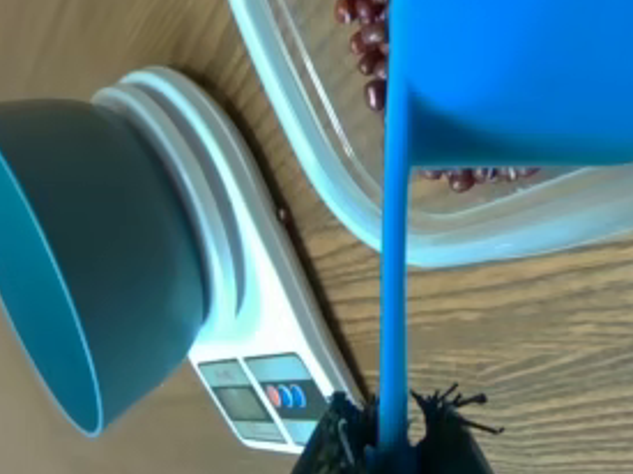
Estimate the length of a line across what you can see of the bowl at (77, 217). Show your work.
Real span ≈ 14.0 cm
Edges: (20, 103), (154, 388)
Apparent span = √((154 - 20)² + (388 - 103)²) = 315 px
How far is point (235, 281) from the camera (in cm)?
35.6
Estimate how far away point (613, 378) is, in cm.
23.9
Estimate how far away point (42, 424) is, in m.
1.038
